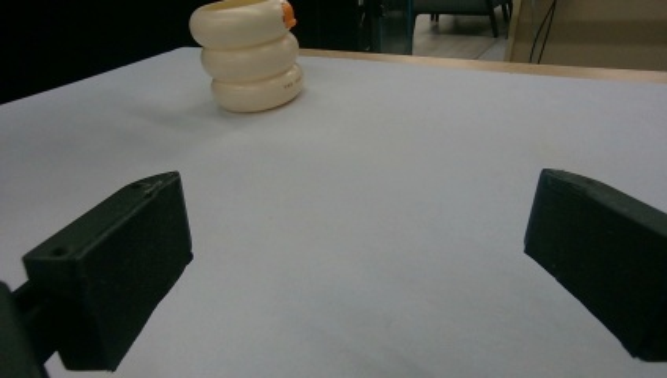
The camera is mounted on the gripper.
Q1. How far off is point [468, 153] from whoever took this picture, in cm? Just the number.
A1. 25

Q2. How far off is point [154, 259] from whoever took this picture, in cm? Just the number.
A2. 7

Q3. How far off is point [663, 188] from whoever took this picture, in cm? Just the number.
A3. 20

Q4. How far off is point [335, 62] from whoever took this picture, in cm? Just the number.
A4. 48

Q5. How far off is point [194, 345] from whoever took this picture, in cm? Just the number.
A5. 15

